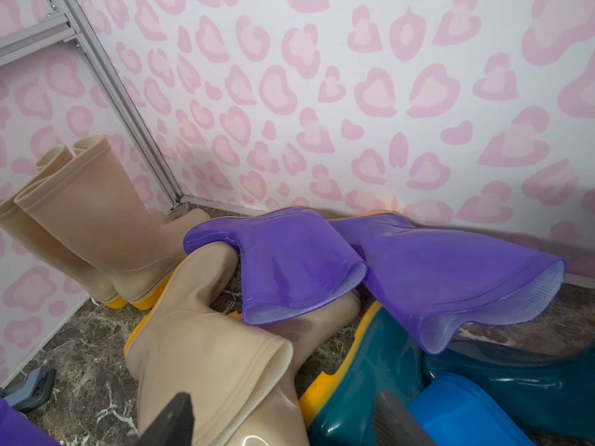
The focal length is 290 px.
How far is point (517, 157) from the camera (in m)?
0.367
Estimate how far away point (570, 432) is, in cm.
26.9
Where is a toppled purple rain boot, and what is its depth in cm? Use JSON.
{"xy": [302, 267], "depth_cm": 40.3}
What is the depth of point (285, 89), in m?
0.458
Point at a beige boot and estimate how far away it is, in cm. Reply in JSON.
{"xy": [82, 203], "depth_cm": 40.8}
